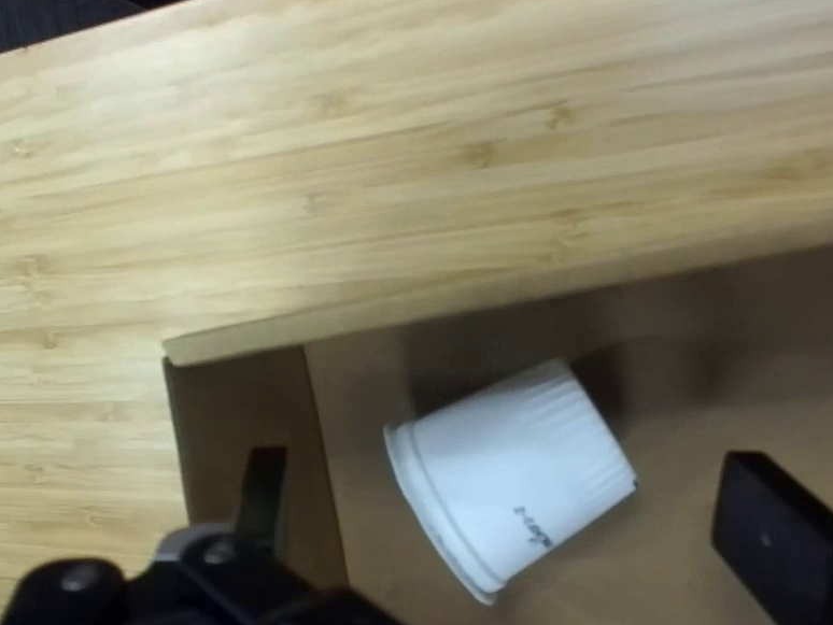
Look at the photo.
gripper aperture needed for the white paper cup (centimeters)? 4.7 centimeters
